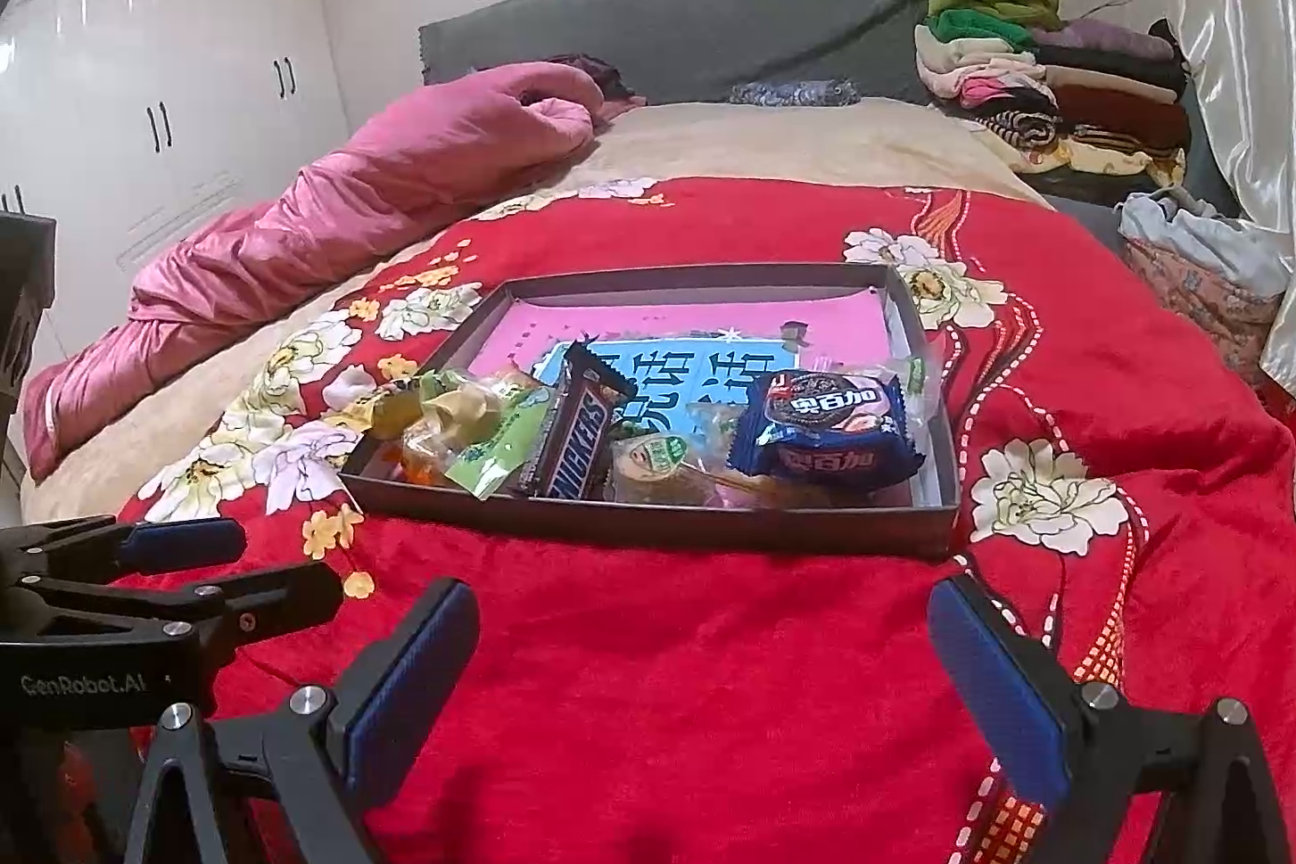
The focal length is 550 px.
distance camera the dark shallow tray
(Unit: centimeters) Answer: 21.3
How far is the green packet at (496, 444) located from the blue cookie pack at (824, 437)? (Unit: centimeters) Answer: 15.1
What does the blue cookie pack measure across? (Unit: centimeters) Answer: 6.7
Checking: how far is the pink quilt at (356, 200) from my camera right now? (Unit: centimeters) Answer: 65.1
